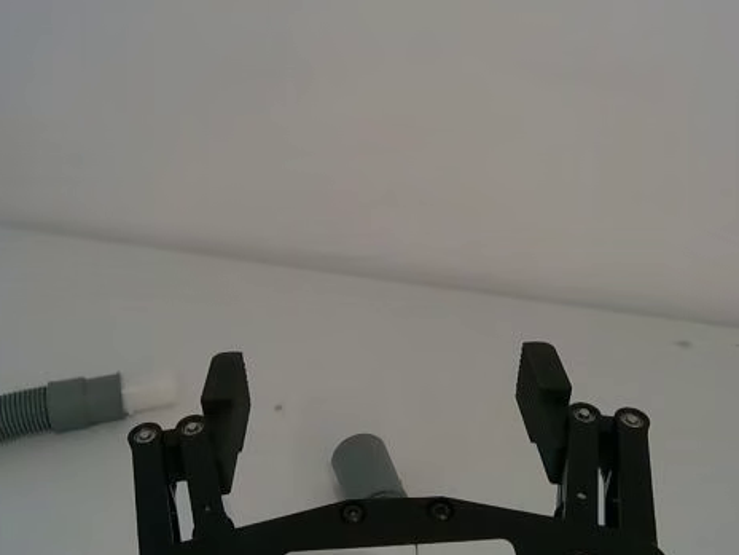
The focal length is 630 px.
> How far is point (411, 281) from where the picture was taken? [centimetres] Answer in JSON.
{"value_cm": 46.4}
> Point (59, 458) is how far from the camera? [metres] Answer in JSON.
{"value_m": 0.308}
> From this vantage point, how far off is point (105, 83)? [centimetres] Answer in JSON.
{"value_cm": 45.0}
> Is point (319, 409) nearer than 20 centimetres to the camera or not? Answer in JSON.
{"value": false}
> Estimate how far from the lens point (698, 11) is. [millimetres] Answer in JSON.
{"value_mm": 337}
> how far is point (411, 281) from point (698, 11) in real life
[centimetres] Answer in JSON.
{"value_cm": 24.1}
